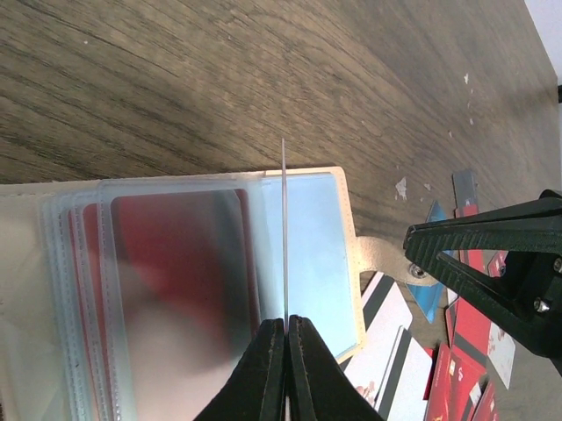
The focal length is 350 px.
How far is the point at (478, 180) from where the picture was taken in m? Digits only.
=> 0.357
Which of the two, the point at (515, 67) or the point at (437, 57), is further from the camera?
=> point at (515, 67)
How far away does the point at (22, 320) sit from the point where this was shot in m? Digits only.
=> 0.093
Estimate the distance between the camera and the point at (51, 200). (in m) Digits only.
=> 0.099
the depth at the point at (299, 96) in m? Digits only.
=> 0.180
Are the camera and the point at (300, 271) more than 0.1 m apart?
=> yes
